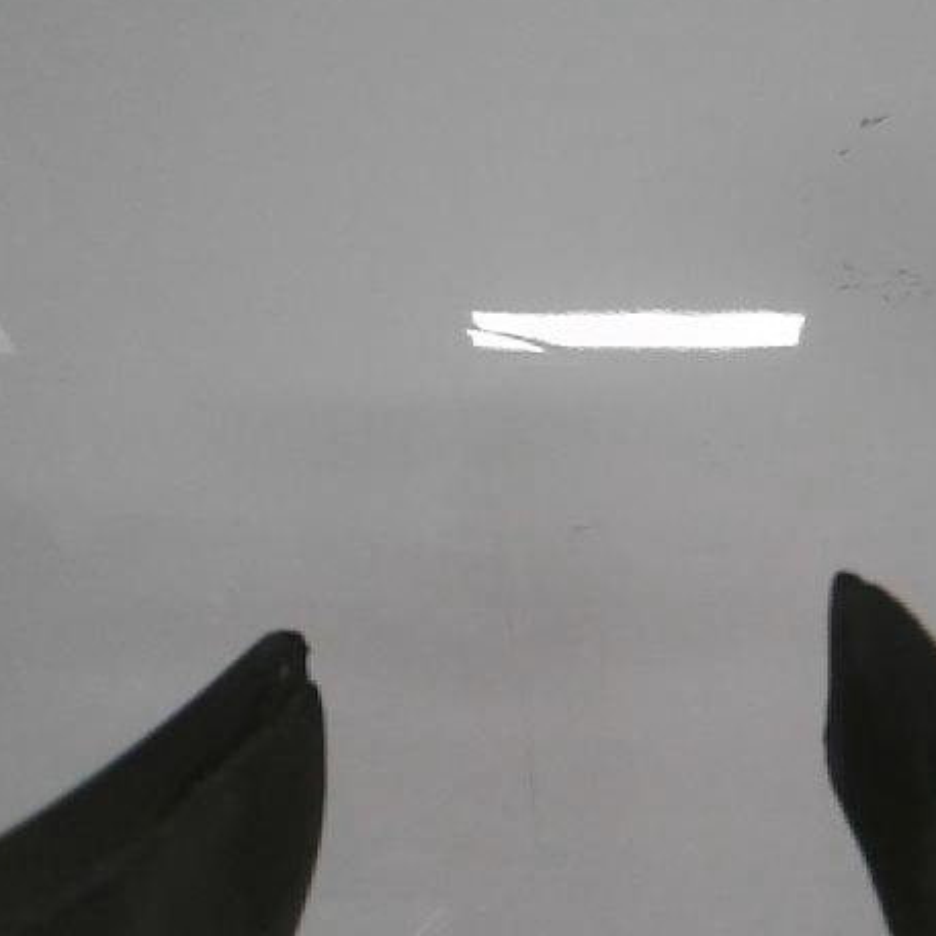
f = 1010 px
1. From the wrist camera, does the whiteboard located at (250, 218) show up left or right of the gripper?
left
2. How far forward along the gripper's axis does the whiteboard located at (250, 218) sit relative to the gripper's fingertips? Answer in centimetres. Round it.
27 cm
